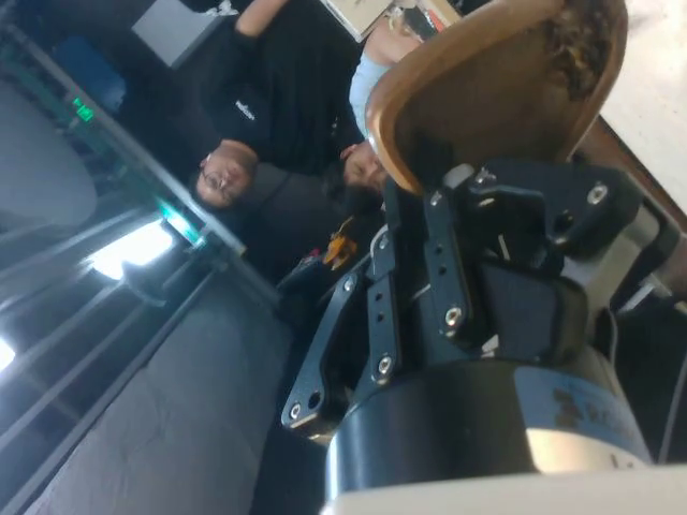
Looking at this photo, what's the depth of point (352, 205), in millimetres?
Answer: 1908
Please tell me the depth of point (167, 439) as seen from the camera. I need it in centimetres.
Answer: 275.1
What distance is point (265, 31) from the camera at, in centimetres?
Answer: 213.3
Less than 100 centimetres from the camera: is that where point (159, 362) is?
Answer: no
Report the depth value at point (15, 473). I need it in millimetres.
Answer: 2057
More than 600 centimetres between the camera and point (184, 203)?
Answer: no
